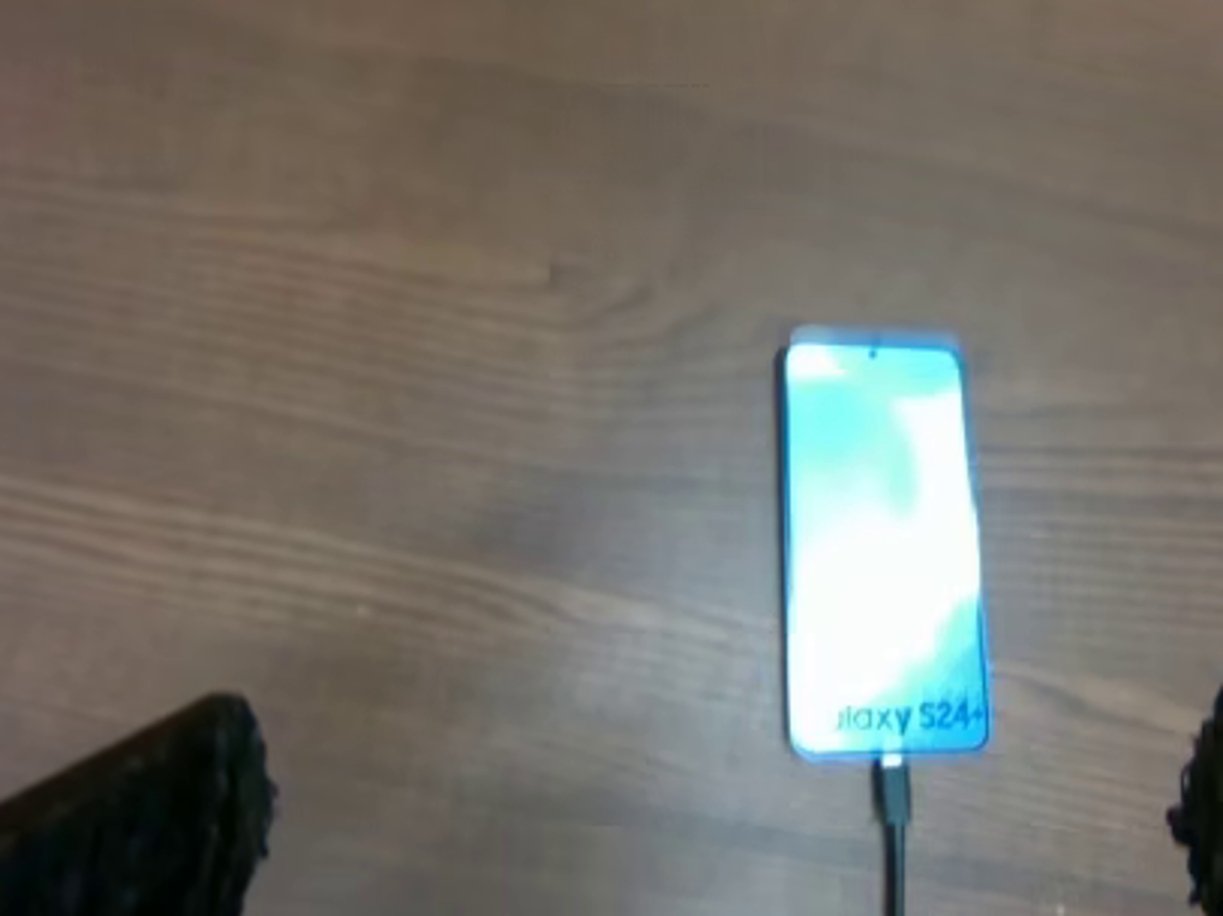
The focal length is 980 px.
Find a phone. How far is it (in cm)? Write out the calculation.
Location: (884, 629)
Edge pixels: (880, 333), (889, 753)
Size in pixels = √((889 − 880)² + (753 − 333)²) = 420 px
Physical size ≈ 16.1 cm
Depth = focal length × physical size ÷ size in pixels = 980 × 16.1 ÷ 420 = 37.6 cm
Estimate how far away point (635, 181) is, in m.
0.409
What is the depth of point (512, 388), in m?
0.376
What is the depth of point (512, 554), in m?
0.358
